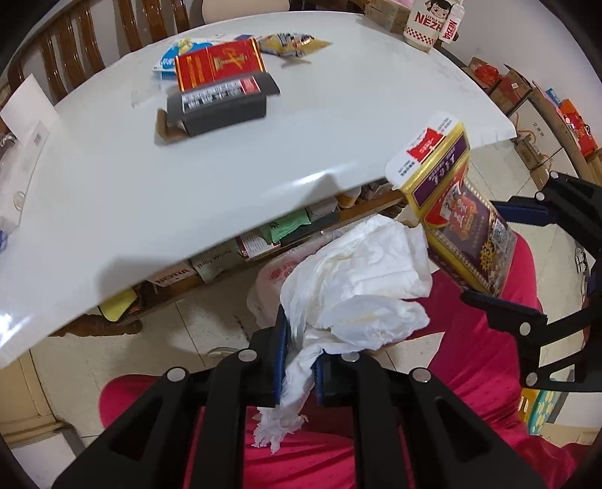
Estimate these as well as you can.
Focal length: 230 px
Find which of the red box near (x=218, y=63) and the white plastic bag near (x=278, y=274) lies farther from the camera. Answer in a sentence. Looking at the red box near (x=218, y=63) and the white plastic bag near (x=278, y=274), the one further back is the white plastic bag.
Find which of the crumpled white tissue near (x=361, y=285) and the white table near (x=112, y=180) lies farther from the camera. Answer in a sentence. Looking at the crumpled white tissue near (x=361, y=285) and the white table near (x=112, y=180), the one further back is the white table.
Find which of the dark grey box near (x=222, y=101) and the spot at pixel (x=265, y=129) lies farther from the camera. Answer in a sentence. Looking at the dark grey box near (x=222, y=101) and the spot at pixel (x=265, y=129), the one further back is the spot at pixel (x=265, y=129).
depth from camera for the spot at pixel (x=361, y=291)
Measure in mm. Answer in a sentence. The z-distance from the camera to the spot at pixel (x=361, y=291) is 75 millimeters.
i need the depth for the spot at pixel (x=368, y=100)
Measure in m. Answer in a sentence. The spot at pixel (x=368, y=100) appears at a camera distance of 0.203 meters.
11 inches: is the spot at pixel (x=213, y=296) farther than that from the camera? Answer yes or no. yes
